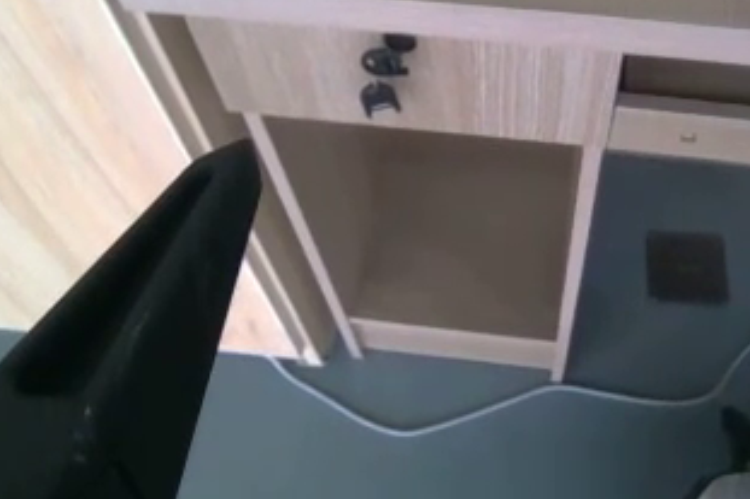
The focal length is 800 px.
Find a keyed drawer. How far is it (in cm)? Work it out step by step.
Location: (507, 92)
Endpoints: (209, 65), (610, 100)
Size in the image = √((610 − 209)² + (100 − 65)²) = 403 px
Physical size ≈ 28.4 cm
Distance = focal length × physical size ÷ size in the image = 800 × 28.4 ÷ 403 = 56.4 cm
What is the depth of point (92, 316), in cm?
9.4
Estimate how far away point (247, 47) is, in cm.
54.3
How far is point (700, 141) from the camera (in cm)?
57.3
